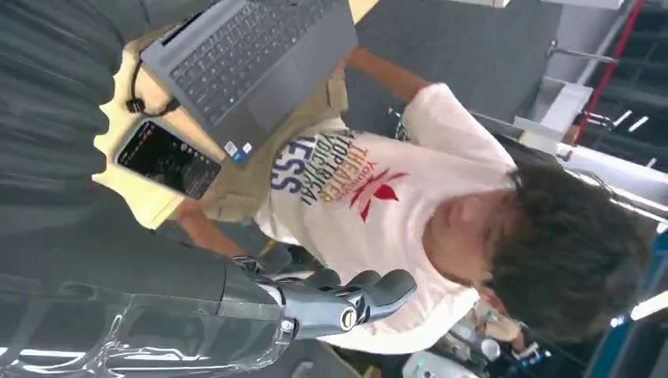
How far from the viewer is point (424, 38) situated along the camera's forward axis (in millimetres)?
2341

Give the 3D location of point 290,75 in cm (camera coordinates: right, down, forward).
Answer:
(-7.9, -20.7, 60.1)

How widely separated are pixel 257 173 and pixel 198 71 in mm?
340

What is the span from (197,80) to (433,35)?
234.0 centimetres

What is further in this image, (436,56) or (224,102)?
(436,56)

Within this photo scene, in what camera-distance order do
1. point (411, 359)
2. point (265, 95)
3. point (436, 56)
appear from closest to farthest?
point (265, 95)
point (411, 359)
point (436, 56)

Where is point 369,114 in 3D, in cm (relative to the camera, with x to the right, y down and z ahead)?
(22.3, -50.7, 222.6)

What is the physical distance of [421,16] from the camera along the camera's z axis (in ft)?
7.264

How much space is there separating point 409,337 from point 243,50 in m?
0.511

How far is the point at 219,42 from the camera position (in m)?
0.477

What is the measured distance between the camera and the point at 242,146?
0.594 meters

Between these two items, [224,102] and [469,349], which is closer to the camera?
[224,102]

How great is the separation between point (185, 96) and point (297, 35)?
218 mm

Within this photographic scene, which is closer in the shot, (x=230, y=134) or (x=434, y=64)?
(x=230, y=134)

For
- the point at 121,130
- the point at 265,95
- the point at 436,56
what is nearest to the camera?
the point at 121,130

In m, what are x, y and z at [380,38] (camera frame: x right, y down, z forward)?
(0.273, -0.912, 2.017)

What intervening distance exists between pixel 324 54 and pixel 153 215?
16.25 inches

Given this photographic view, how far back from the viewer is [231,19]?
47.4 cm

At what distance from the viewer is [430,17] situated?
90.42 inches

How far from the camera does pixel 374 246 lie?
590 millimetres

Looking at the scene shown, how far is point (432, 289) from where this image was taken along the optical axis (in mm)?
533

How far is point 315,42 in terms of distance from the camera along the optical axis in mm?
608

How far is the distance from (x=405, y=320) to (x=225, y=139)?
0.411 meters
